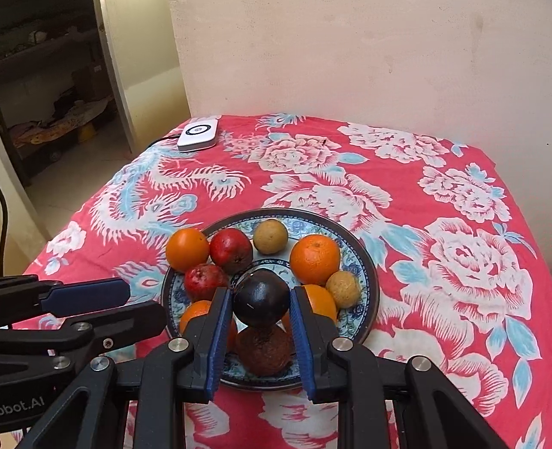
**Question:** If you stretched a string from pixel (73, 287) straight to the red floral cloth located at (454, 247), how long would it be? Report lengths in mm. Write "None" for anything that's not in the picture.
**Answer:** 289 millimeters

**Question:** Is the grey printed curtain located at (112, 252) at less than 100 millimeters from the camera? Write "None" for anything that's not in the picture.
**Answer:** None

**Question:** Any brown fruit in view?
**Answer:** yes

**Question:** Determine the distance from pixel (444, 197) to the patterned plate located at (364, 281). Report lengths in mm. Write "None" for anything that's not in the picture.
**Answer:** 169 millimeters

